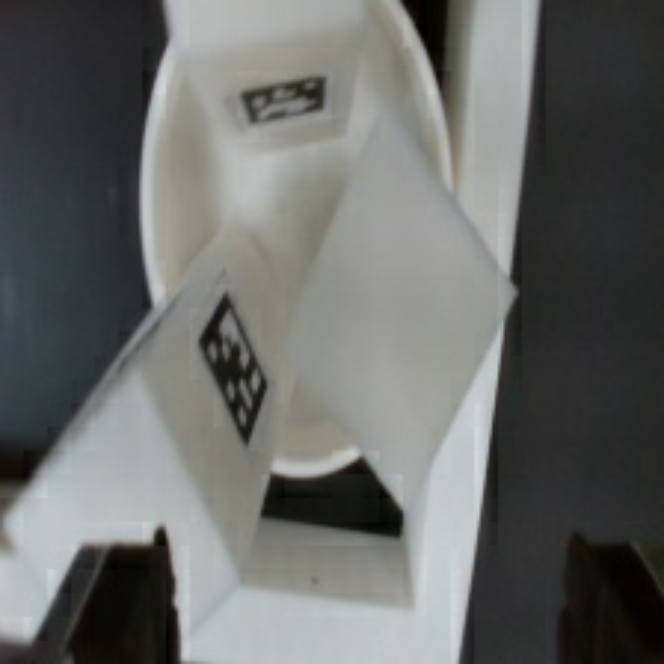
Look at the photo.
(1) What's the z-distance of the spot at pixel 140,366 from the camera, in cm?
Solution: Approximately 9.6 centimetres.
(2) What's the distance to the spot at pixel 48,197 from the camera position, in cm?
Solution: Approximately 17.7 centimetres.
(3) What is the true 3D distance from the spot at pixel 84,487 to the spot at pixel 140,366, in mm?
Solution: Approximately 19 millimetres.
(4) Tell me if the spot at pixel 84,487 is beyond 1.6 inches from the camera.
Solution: Yes.
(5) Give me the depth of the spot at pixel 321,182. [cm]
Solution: Approximately 17.2 centimetres.
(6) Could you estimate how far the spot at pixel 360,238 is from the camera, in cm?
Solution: Approximately 8.9 centimetres.
